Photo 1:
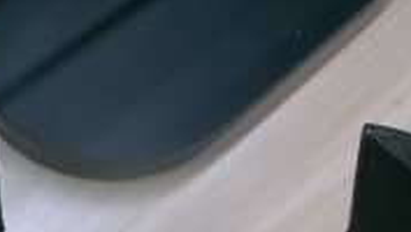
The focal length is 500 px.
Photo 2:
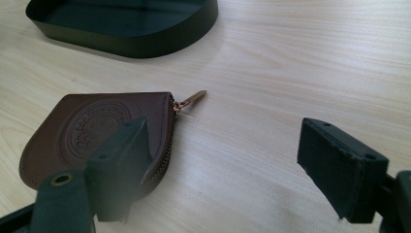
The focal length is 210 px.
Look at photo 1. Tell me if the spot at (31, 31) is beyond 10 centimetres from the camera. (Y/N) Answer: Y
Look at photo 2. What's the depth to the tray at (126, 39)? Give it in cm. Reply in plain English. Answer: The distance between the lens and the tray at (126, 39) is 22 centimetres.
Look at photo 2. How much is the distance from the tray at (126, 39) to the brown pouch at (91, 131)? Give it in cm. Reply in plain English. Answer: Straight-line distance, the tray at (126, 39) to the brown pouch at (91, 131): 11 centimetres.
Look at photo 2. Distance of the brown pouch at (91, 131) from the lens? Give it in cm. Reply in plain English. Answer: The estimated depth of the brown pouch at (91, 131) from the camera is 15 centimetres.
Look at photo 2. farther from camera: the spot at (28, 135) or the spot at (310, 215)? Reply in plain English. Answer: In terms of distance to the camera, between the spot at (28, 135) and the spot at (310, 215) the larger belongs to the spot at (28, 135).
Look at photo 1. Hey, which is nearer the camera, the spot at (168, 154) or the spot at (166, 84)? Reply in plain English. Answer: Between the spot at (168, 154) and the spot at (166, 84), the lens is nearest to the spot at (168, 154).
